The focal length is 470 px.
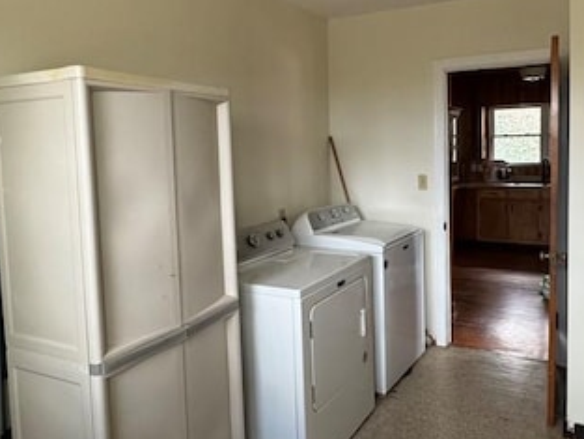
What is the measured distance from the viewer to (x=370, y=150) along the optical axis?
3559mm

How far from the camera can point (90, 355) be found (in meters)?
1.52

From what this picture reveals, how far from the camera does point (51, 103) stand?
58.1 inches

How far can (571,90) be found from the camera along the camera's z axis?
201cm

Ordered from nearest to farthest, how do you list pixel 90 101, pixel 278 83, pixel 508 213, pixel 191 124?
pixel 90 101
pixel 191 124
pixel 278 83
pixel 508 213

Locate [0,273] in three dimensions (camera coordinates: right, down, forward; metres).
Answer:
(-0.93, 0.16, 1.73)

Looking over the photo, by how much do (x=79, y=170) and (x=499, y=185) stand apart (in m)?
5.84

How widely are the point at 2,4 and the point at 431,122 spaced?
8.23 feet

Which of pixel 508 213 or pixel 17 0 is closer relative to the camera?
pixel 17 0

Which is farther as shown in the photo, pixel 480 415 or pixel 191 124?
pixel 480 415

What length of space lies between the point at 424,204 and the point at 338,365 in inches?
59.8

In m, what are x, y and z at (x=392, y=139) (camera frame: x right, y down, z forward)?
(0.79, -0.62, 3.44)

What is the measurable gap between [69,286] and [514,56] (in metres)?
2.82

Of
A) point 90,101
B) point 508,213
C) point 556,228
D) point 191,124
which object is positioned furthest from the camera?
point 508,213

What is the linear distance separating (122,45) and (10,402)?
1.45m

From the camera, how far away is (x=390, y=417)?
2687 mm

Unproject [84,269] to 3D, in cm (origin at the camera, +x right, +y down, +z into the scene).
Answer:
(-58, 13, 149)

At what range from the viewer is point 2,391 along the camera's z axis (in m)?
1.83

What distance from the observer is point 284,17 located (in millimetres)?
3158

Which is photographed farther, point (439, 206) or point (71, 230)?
point (439, 206)

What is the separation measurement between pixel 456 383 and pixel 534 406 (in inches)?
19.1

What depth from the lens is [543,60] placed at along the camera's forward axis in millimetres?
2748

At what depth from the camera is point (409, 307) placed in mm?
3120
